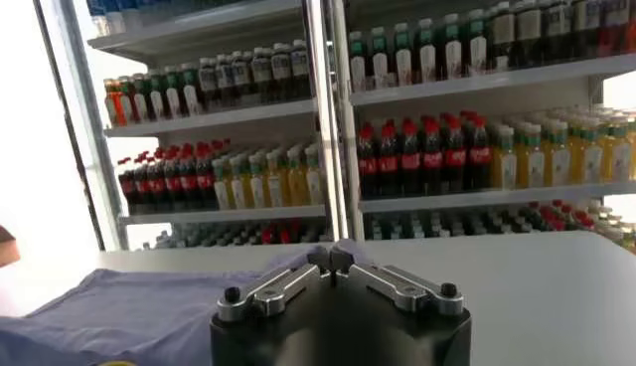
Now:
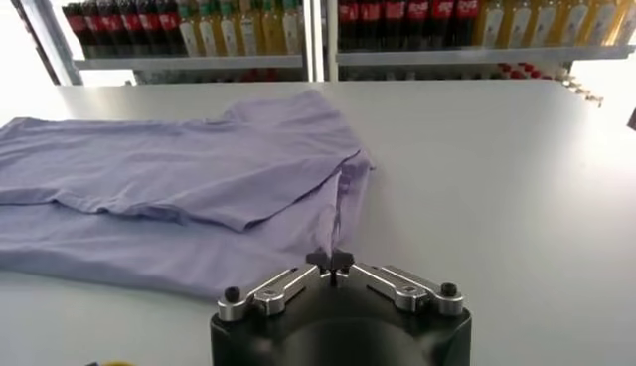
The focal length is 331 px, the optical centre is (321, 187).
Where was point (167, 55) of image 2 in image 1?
[201, 209]
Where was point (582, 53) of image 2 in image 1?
[610, 188]
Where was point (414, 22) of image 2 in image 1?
[431, 170]
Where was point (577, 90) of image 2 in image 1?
[618, 222]
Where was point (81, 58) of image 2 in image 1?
[127, 215]
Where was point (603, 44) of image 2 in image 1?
[630, 179]
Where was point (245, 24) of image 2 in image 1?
[272, 180]
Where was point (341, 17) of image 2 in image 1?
[361, 170]
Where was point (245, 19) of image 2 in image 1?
[273, 176]
